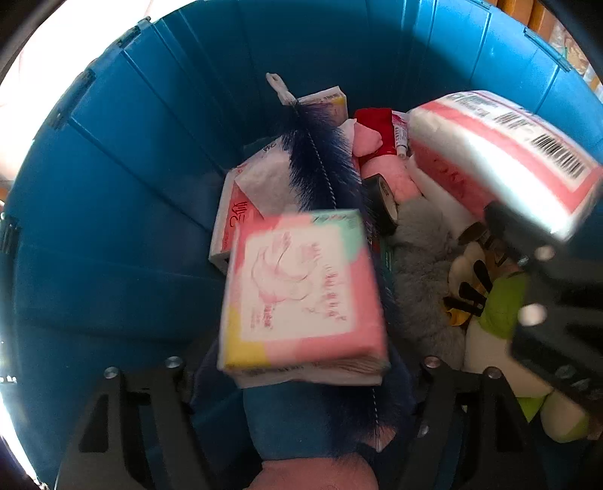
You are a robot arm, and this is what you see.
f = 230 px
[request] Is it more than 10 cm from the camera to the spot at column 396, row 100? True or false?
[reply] true
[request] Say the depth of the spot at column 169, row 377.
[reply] The range from the camera to the spot at column 169, row 377 is 0.062 m.
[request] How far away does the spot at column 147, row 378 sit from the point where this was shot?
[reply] Looking through the camera, the spot at column 147, row 378 is about 0.063 m away.
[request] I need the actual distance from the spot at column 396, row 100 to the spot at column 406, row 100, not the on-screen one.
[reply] In the real scene, the spot at column 396, row 100 and the spot at column 406, row 100 are separated by 0.020 m, point to point.
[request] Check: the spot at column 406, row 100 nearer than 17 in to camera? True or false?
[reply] true
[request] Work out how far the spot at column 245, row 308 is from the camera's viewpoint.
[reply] In camera coordinates, the spot at column 245, row 308 has a depth of 0.079 m.
